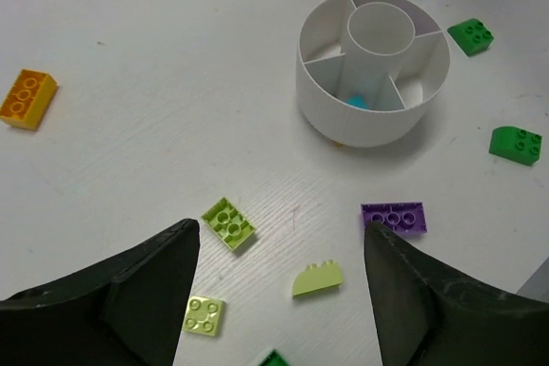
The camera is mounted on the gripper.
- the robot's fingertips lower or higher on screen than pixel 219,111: lower
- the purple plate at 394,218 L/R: right
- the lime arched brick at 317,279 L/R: right
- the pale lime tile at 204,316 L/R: left
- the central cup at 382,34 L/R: right
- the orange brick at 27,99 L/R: left
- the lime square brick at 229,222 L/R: left
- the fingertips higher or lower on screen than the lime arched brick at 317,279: higher
